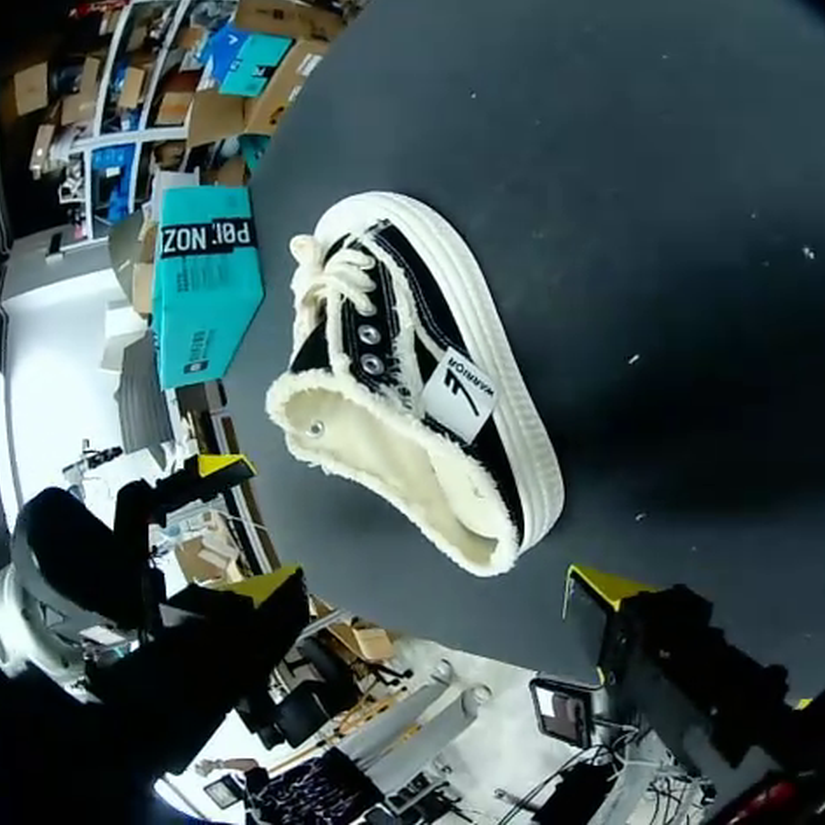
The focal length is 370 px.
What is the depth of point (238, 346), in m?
0.574
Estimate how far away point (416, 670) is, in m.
2.035
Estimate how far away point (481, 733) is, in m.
1.725
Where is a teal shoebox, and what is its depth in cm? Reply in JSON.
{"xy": [205, 284], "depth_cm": 38.2}
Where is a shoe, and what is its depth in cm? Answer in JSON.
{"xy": [408, 406], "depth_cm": 15.9}
